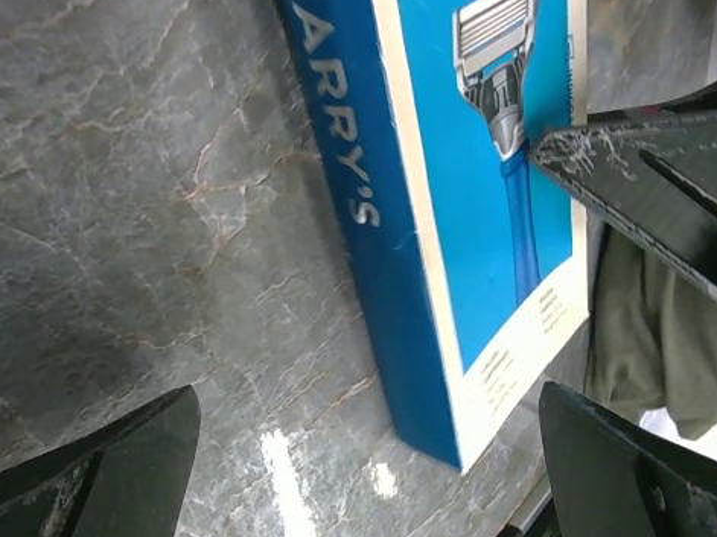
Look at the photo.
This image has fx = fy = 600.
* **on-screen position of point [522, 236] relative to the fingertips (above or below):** above
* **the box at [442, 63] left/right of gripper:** right
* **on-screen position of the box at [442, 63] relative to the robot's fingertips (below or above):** above
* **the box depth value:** 6.4 in
